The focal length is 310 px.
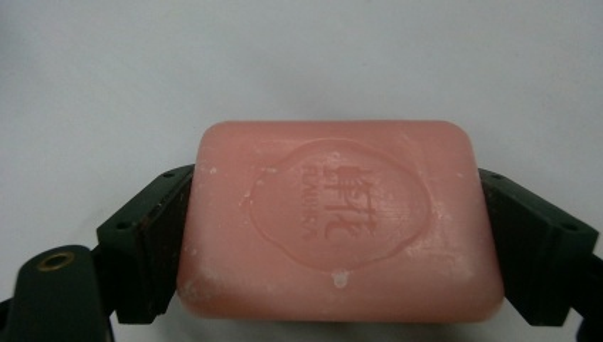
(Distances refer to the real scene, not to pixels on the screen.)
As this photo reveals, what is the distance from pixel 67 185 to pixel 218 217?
3.04 inches

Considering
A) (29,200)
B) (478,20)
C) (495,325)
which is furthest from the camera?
(478,20)

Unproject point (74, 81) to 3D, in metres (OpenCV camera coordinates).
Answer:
(-0.098, -0.039, 0.133)

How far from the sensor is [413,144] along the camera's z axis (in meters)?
0.080

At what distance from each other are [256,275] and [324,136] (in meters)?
0.038

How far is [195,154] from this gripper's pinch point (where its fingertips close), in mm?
50

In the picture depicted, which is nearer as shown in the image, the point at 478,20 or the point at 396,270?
the point at 396,270

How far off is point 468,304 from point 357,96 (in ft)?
0.276

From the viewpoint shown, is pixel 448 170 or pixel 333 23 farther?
pixel 333 23

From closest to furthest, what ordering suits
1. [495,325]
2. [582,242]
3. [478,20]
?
1. [582,242]
2. [495,325]
3. [478,20]

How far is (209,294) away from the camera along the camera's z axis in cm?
6.8

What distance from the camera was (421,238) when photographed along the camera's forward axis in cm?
7.0

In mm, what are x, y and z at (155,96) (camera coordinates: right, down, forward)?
(-61, -31, 129)

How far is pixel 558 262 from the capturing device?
62mm

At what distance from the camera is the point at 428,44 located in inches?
5.31

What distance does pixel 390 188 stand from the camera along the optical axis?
0.243 ft

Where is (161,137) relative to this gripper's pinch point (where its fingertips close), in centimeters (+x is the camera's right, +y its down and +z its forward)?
(-6.3, -1.9, 0.8)

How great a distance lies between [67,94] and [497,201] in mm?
163

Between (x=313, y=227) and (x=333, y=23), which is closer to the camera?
(x=313, y=227)

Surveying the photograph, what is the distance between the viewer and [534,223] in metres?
0.066

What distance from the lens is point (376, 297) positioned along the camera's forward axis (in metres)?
0.066

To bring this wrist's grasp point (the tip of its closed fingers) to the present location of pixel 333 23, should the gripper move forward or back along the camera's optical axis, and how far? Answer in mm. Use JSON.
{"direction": "forward", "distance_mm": 30}

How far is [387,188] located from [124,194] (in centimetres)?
9.2

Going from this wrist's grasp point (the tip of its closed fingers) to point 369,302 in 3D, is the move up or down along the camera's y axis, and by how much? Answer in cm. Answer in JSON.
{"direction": "down", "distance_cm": 2.1}

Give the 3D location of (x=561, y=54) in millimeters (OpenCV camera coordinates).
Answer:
(111, -49, 131)

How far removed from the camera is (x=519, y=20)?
139 millimetres

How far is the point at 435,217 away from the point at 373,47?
0.090 metres
